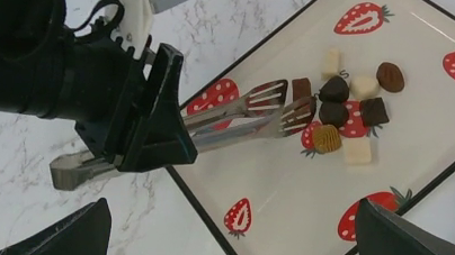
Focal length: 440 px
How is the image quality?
The photo is evenly lit but somewhat soft and low in resolution.

Before grasping the strawberry tray seen at x=440, y=134, should you move the gripper right? Write 1 for yes and 0 for no.
1

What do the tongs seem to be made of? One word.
Metal

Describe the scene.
A black robotic gripper holds a pair of slotted tongs over a pale, dark-edged surface decorated with strawberries. Small brown and cream pieces that look like chocolates are clustered near the tips of the tongs. A white, grey-veined marble-look surface lies underneath.

